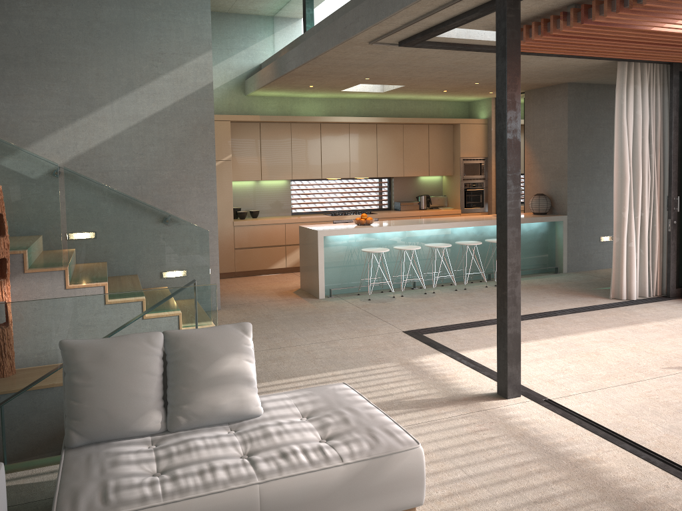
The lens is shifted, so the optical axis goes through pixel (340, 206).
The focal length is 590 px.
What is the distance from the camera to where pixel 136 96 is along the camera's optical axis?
6735 millimetres

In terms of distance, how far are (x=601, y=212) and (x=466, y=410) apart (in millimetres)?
6402

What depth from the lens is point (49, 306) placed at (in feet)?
11.1

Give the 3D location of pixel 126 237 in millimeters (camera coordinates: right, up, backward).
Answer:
(-2007, -291, -5518)

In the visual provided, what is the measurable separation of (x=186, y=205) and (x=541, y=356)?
4246mm

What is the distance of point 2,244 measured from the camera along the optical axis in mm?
4907

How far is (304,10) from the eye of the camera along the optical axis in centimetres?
810

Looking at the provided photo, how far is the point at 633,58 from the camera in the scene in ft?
19.7

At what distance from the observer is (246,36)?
9820 millimetres

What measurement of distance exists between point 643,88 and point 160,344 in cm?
665

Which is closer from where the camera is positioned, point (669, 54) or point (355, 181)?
point (669, 54)

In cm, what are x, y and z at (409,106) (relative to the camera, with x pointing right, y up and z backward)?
(129, 186, -1103)

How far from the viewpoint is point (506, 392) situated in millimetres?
4265

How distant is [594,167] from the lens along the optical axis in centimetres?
931

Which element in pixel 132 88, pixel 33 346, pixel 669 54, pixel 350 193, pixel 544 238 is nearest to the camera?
pixel 33 346

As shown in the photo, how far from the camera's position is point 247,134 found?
9.51 meters

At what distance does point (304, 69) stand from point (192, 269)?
3.02 meters

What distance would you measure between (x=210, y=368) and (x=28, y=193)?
10.4 feet

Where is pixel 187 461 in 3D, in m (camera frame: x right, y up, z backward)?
(-0.69, -1.14, -2.63)

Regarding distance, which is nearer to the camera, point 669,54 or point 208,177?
point 669,54

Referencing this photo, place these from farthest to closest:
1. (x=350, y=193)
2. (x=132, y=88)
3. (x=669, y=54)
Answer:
(x=350, y=193) > (x=132, y=88) > (x=669, y=54)

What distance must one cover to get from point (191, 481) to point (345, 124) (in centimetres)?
814
